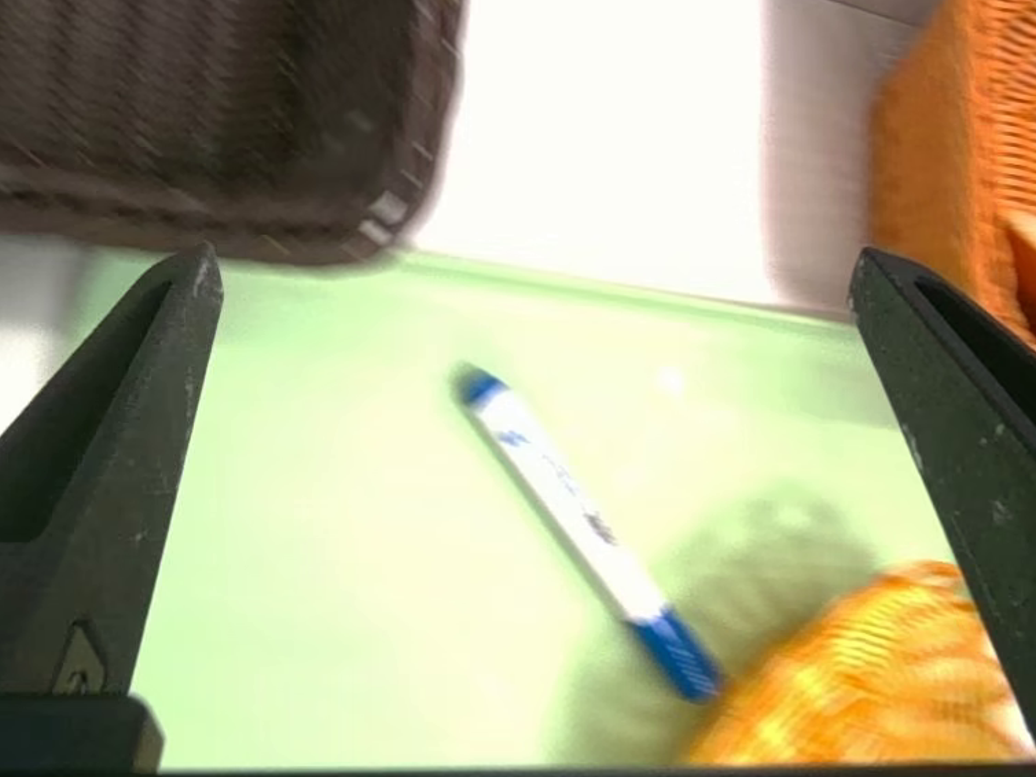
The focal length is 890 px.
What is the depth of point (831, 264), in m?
0.404
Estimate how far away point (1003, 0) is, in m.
0.398
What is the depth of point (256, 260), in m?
0.231
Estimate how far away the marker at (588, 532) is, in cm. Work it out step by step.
Actual size: about 15.2 cm
Edges: (470, 371), (709, 697)
Size in the image = sqrt((709 - 470)^2 + (697 - 371)^2) = 404 px
Distance from the camera = focal length * actual size / size in the image = 890 * 15.2 / 404 = 33.5 cm
